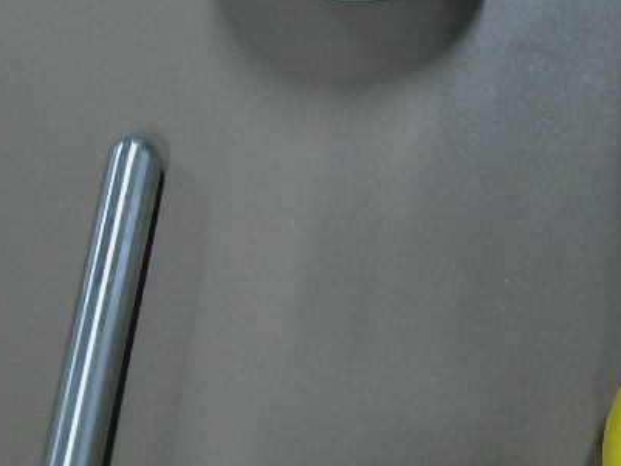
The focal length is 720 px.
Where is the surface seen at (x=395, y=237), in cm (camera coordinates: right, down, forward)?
(3.9, 0.2, 32.6)

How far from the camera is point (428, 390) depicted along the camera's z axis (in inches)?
12.15

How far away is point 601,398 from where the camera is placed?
0.960 feet

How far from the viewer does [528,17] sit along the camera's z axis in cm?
33.6

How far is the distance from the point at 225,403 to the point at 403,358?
8.3 cm

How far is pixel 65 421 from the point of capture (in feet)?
1.039

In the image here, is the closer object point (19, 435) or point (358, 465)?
point (358, 465)

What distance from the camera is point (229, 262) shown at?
34.0 centimetres

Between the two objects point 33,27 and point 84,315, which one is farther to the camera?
point 33,27

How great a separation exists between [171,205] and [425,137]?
125mm

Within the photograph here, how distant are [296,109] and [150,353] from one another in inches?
5.28

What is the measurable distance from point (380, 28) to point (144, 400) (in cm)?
20.8

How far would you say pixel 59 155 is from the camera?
0.370m

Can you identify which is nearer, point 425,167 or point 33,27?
point 425,167

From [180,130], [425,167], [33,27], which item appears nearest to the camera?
[425,167]

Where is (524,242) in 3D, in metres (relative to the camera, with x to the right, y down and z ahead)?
(0.096, 0.004, 0.313)

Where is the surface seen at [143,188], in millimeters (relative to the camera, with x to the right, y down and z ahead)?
(-76, -20, 339)

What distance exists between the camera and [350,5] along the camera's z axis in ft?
1.167

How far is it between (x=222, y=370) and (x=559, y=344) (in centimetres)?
15.2

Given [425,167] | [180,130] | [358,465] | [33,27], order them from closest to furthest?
[358,465]
[425,167]
[180,130]
[33,27]

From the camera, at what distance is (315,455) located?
313 millimetres

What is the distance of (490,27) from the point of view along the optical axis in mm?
338

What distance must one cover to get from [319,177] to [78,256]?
12.2 centimetres
